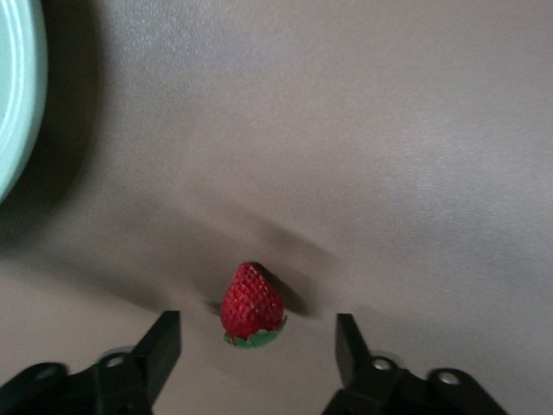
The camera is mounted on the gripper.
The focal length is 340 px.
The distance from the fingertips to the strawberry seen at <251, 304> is 2.6 centimeters.
